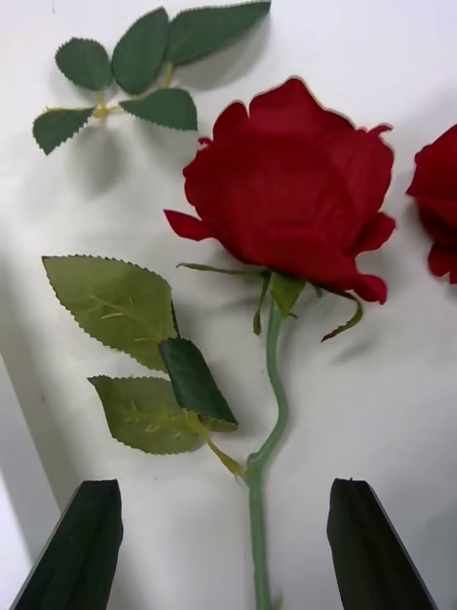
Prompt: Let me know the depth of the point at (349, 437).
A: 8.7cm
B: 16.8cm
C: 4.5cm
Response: B

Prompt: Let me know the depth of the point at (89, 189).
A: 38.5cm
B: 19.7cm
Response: B

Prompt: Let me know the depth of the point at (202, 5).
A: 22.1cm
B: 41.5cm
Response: A

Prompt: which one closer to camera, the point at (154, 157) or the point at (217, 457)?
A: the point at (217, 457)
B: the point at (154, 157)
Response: A

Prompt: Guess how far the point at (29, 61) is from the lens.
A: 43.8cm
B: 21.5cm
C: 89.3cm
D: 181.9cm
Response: B

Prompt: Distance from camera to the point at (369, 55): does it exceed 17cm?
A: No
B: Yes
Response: B

